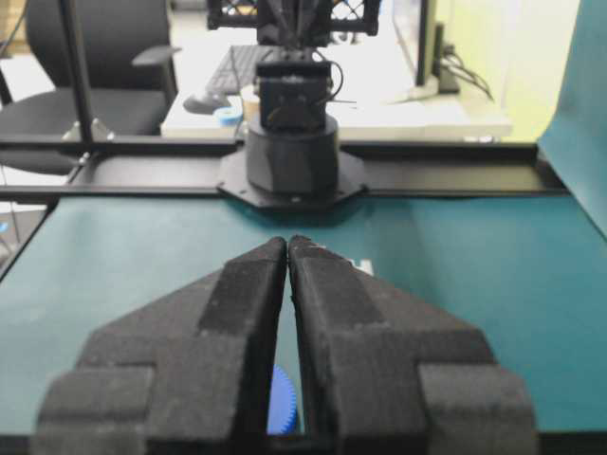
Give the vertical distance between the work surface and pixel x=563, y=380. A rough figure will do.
0.00 m

